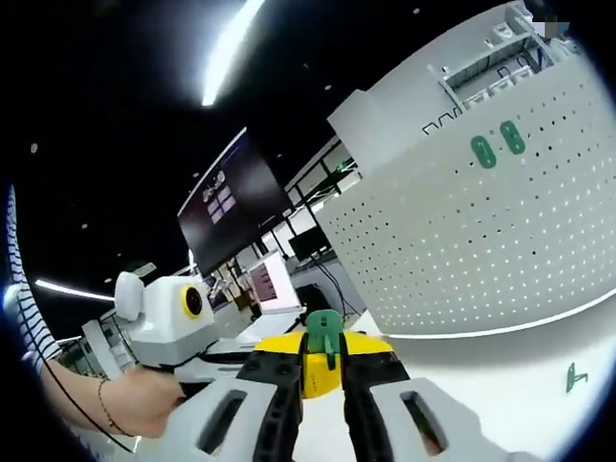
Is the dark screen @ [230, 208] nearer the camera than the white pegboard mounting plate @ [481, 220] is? no
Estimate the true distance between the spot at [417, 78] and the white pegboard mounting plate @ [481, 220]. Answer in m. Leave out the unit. 2.776
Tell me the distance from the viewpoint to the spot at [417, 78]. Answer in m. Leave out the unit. 1.816
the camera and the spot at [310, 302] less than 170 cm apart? no
